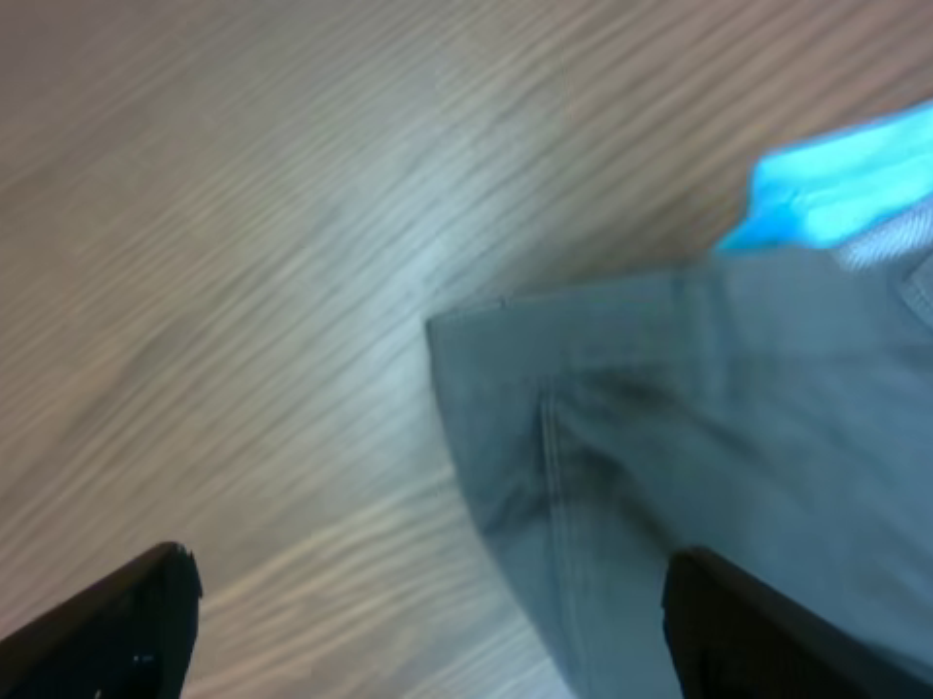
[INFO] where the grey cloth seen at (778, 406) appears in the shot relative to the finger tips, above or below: above
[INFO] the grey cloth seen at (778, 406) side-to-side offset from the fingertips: right by 14 cm
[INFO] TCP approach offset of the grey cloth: 16 cm
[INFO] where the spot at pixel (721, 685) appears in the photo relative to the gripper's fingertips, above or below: below
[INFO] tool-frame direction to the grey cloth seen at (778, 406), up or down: down
